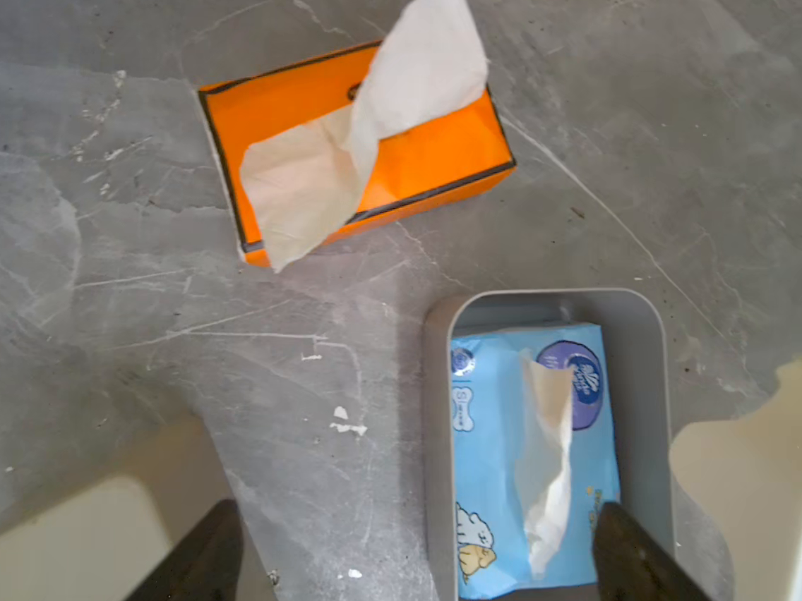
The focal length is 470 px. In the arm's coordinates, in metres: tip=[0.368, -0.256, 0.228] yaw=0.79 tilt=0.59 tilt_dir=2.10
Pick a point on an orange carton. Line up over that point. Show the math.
Orange carton: pixel (449, 166)
Spot straight below the gripper: (352, 378)
Error right in the picture ~ 0.046 m
Error up in the picture ~ 0.113 m
Picture right, in the arm's axes = (cos(yaw), sin(yaw)) = (cos(0.79), sin(0.79)) = (0.704, 0.710)
Picture up, in the arm's axes = (-sin(yaw), cos(yaw)) = (-0.710, 0.704)
Move = error right * picture right + error up * picture up = 0.046 * (0.704, 0.710) + 0.113 * (-0.710, 0.704) = (-0.048, 0.112) m
Target = tip + move = (0.368, -0.256) + (-0.048, 0.112) = (0.320, -0.144) m
Length of the move = sqrt((-0.048)**2 + 0.112**2) = 0.122 m
Lined up to begin with (within 0.02 m)? 0.122 >= 0.02, so no
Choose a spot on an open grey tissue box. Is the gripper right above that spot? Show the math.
Open grey tissue box: pixel (643, 379)
Spot straight below the gripper: (352, 378)
Error right in the picture ~ 0.160 m
Error up in the picture ~ 0.005 m
Picture right, in the arm's axes = (cos(yaw), sin(yaw)) = (cos(0.79), sin(0.79)) = (0.704, 0.710)
Picture up, in the arm's axes = (-sin(yaw), cos(yaw)) = (-0.710, 0.704)
Move = error right * picture right + error up * picture up = 0.160 * (0.704, 0.710) + 0.005 * (-0.710, 0.704) = (0.109, 0.117) m
Target = tip + move = (0.368, -0.256) + (0.109, 0.117) = (0.477, -0.139) m
Length of the move = sqrt(0.109**2 + 0.117**2) = 0.160 m
Lined up (within 0.02 m)? 0.160 >= 0.02, so no
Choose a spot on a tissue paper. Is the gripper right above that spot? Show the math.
Tissue paper: pixel (486, 474)
Spot straight below the gripper: (352, 378)
Error right in the picture ~ 0.068 m
Error up in the picture ~ -0.041 m
Picture right, in the arm's axes = (cos(yaw), sin(yaw)) = (cos(0.79), sin(0.79)) = (0.704, 0.710)
Picture up, in the arm's axes = (-sin(yaw), cos(yaw)) = (-0.710, 0.704)
Move = error right * picture right + error up * picture up = 0.068 * (0.704, 0.710) + (-0.041) * (-0.710, 0.704) = (0.077, 0.019) m
Target = tip + move = (0.368, -0.256) + (0.077, 0.019) = (0.445, -0.237) m
Length of the move = sqrt(0.077**2 + 0.019**2) = 0.079 m
Lined up (within 0.02 m)? 0.079 >= 0.02, so no
